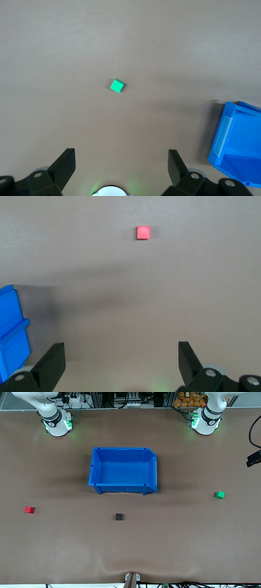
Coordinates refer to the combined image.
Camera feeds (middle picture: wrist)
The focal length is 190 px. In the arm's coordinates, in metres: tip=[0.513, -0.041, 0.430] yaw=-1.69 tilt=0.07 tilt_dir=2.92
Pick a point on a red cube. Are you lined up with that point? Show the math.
Red cube: at (143, 232)
Spot straight below the gripper: (130, 268)
Error right in the picture ≈ 0.039 m
Error up in the picture ≈ 0.104 m
Picture right, in the arm's axes = (cos(yaw), sin(yaw)) = (cos(-1.69), sin(-1.69)) = (-0.119, -0.993)
Picture up, in the arm's axes = (-sin(yaw), cos(yaw)) = (0.993, -0.119)
Move = error right × picture right + error up × picture up = 0.039 × (-0.119, -0.993) + 0.104 × (0.993, -0.119) = (0.099, -0.051) m
Goal = tip + move = (0.513, -0.041) + (0.099, -0.051) = (0.612, -0.092) m
Distance to move = √(0.099² + (-0.051)²) = 0.111 m
Lined up (within 0.02 m)? 0.111 ≥ 0.02, so no
